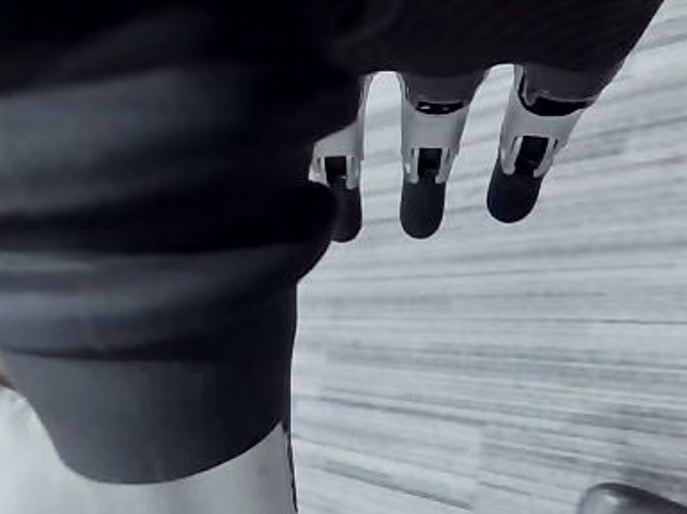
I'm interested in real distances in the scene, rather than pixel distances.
- Euclidean distance pixel (570, 223) to pixel (339, 259): 36.0cm
- pixel (306, 375) distance from pixel (455, 434): 27.5cm
- depth of pixel (306, 375): 82.9cm
- camera depth of pixel (418, 377): 70.3cm
- pixel (570, 223) depth: 65.4cm
- pixel (425, 18) range from camera: 7.0cm
- pixel (455, 434) depth value: 64.1cm
